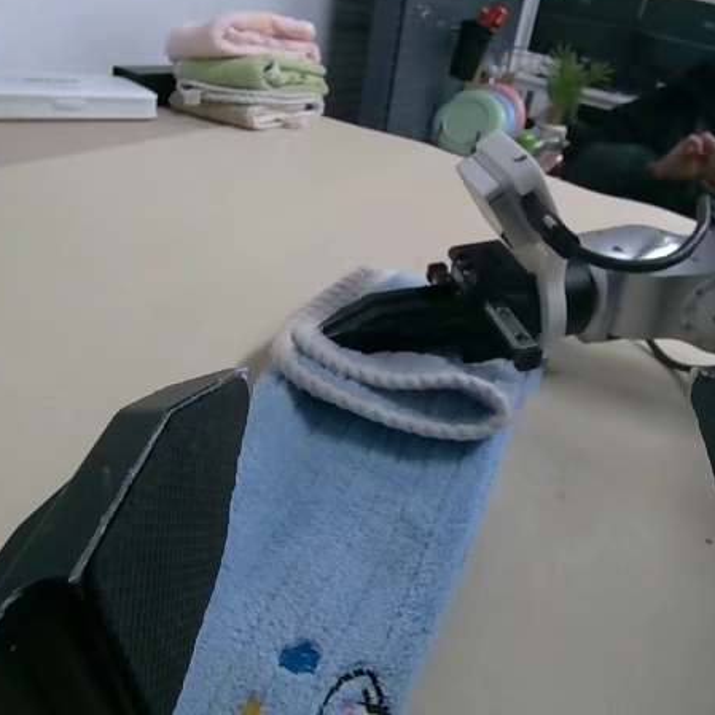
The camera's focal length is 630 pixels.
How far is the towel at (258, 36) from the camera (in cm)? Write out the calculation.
Physical size ≈ 17.4 cm
Opposite edges: (169, 36), (314, 36)
Size in pixels = 314 − 169 = 145 px
Distance = focal length × physical size / size in pixels = 630 × 17.4 / 145 = 75.6 cm
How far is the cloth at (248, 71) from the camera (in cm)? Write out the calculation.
Physical size ≈ 17.9 cm
Opposite edges: (176, 67), (322, 77)
Size in pixels = √((322 − 176)² + (77 − 67)²) = 146 px
Distance = focal length × physical size / size in pixels = 630 × 17.9 / 146 = 77.2 cm
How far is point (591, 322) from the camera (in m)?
0.315
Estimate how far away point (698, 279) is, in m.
0.293
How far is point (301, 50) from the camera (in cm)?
79.1
